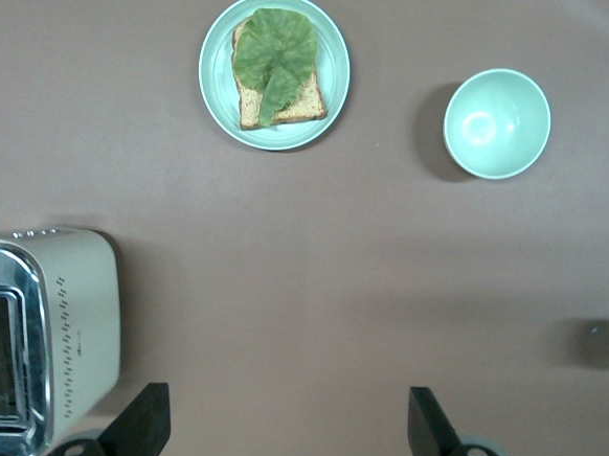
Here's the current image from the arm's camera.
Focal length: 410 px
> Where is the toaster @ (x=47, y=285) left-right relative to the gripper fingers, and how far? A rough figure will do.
left 274mm
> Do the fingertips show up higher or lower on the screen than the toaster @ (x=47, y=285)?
lower
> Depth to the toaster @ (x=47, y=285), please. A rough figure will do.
427mm
